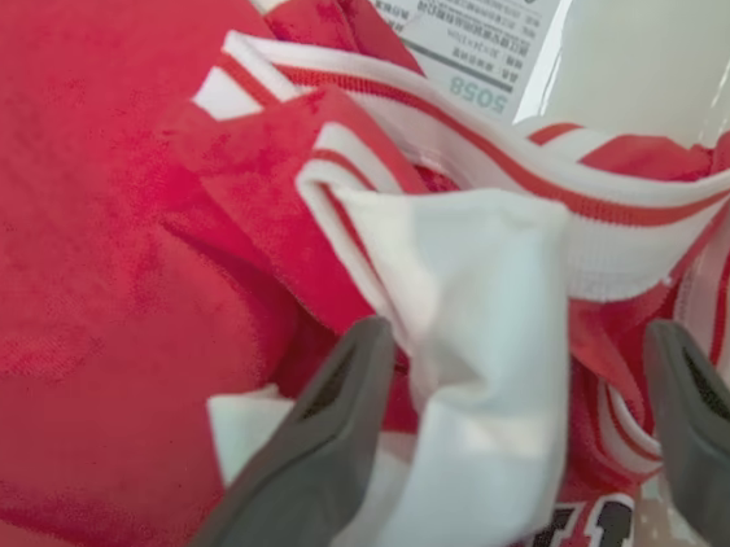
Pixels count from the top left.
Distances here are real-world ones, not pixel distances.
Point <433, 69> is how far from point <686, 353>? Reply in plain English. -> I'd say 4.4 inches.
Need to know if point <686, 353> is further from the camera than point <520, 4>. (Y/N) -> N
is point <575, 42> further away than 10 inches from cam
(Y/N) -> N
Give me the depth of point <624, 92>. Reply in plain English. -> Point <624, 92> sits about 6.6 inches away.
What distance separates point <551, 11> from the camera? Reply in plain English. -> 6.6 inches.
